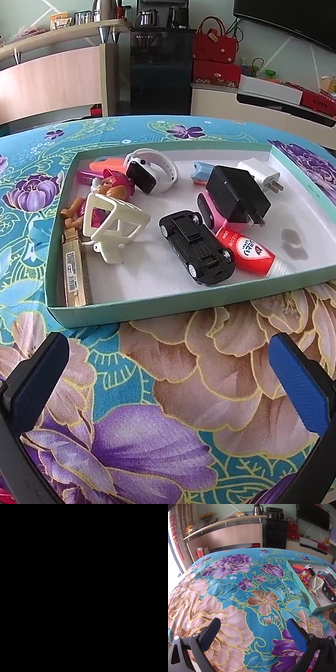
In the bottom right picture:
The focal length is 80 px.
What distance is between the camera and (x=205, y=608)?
18.3 centimetres

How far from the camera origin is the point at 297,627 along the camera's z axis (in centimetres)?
7.6

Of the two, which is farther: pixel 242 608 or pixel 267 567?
pixel 267 567

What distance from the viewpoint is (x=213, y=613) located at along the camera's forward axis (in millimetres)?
174

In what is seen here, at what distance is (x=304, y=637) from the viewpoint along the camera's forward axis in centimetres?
5.5

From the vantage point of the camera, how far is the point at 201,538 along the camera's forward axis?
3.836ft

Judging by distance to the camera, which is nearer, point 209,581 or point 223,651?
point 223,651

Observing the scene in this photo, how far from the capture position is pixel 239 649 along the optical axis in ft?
0.378

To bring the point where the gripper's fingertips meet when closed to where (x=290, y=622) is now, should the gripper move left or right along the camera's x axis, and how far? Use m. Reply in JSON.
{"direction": "right", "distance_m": 0.052}

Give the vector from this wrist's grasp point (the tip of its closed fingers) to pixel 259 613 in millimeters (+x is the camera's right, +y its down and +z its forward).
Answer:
(16, 9, 43)

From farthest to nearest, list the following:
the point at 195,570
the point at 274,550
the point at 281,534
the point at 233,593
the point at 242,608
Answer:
the point at 281,534, the point at 274,550, the point at 195,570, the point at 233,593, the point at 242,608

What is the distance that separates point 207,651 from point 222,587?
187 millimetres

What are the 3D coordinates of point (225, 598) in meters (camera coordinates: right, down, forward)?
(-0.072, 0.027, 0.205)

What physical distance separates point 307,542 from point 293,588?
152.1 cm

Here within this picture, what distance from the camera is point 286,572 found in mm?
282

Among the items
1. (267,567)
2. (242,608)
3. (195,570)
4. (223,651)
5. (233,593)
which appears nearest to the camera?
(223,651)

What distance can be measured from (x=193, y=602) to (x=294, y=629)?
0.879 ft

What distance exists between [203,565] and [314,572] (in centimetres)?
53.2

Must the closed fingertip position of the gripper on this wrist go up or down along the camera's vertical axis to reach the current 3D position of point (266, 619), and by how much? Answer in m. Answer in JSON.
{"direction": "down", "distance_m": 0.020}

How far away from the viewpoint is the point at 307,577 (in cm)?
20.7

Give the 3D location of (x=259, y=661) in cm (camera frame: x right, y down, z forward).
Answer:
(1.2, 13.1, 9.7)

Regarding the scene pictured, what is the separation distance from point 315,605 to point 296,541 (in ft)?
5.001

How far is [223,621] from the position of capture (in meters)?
0.159

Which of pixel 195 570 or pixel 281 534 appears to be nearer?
pixel 195 570

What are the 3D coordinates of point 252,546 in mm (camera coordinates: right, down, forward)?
(6, -818, 1408)

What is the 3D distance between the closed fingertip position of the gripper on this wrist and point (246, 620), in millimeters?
42

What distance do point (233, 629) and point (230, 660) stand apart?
7.0 cm
